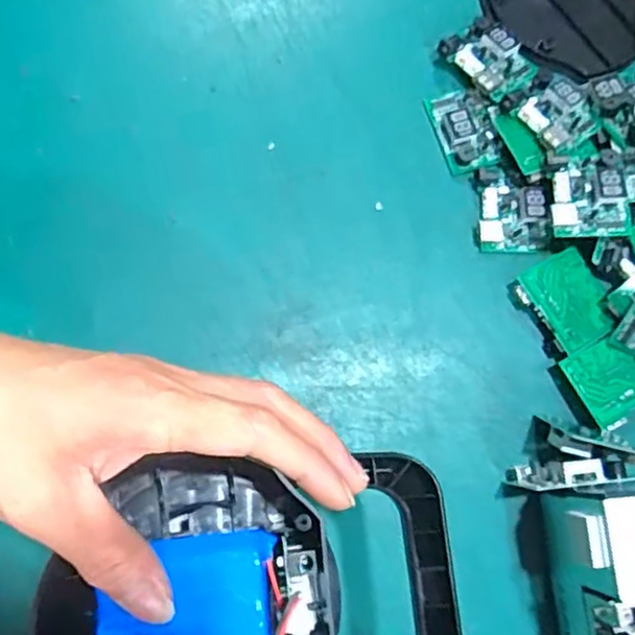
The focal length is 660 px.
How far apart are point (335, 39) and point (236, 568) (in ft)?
1.161

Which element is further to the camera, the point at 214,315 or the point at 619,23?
the point at 619,23

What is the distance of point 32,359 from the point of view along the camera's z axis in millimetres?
237

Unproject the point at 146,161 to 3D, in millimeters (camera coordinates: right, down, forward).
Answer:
(-108, -99, 416)

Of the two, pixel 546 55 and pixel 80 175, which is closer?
pixel 80 175

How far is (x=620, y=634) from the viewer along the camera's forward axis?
1.032ft

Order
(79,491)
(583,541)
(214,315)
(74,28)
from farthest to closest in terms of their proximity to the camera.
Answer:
(74,28) > (214,315) > (583,541) > (79,491)

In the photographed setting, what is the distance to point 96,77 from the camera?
0.427 metres

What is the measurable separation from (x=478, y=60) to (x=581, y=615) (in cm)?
33.8

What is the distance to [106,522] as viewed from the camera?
23.1cm

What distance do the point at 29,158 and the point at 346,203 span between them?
0.665ft

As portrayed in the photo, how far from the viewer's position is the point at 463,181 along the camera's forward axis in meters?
0.435

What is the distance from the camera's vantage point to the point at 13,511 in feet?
0.717

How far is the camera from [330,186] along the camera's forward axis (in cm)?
42.4

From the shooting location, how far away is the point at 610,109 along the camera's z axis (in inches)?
17.35

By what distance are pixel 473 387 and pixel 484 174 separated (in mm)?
137

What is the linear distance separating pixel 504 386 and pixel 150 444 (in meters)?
0.241

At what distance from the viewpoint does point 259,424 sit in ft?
0.819

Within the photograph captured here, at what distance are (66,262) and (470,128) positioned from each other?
27.1 centimetres

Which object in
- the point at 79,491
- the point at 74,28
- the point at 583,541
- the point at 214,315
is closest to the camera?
the point at 79,491

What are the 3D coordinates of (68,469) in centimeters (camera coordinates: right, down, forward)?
(-8.7, 5.3, 22.5)

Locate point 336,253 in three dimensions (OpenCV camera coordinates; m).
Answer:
(0.012, -0.040, 0.412)

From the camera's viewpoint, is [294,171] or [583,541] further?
[294,171]
